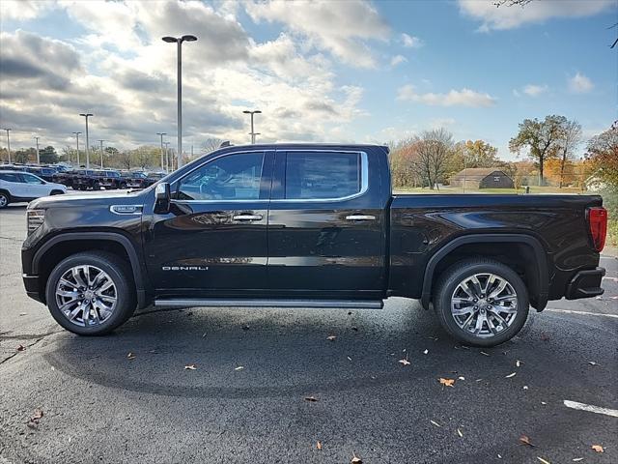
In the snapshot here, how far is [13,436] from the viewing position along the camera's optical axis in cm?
273

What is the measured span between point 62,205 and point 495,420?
4260 millimetres

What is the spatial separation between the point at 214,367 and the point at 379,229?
193 centimetres

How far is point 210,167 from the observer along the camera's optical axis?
4.31 meters

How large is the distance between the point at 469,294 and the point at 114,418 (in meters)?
3.18

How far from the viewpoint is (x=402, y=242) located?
161 inches

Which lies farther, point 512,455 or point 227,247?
point 227,247

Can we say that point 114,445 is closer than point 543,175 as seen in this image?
Yes

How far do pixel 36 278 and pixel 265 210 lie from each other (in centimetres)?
243

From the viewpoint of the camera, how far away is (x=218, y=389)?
335 centimetres

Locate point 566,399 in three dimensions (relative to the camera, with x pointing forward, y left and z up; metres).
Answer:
(3.24, -1.92, -1.25)

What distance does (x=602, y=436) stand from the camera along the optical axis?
279cm

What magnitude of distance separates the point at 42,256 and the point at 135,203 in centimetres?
111

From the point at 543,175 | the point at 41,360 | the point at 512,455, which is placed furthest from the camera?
the point at 543,175

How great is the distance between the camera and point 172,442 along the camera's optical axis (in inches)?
106

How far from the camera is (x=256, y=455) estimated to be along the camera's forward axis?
2570mm

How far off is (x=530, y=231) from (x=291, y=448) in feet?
9.46

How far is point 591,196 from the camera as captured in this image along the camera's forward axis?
4.11 meters

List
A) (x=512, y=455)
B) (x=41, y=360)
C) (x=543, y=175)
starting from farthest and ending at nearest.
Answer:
(x=543, y=175)
(x=41, y=360)
(x=512, y=455)

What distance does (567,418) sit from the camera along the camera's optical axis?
3004mm

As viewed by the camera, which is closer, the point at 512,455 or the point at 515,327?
the point at 512,455

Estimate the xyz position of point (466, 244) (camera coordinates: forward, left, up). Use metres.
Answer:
(4.12, -1.50, -0.11)

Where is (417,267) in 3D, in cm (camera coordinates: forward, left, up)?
(412, -103, -34)
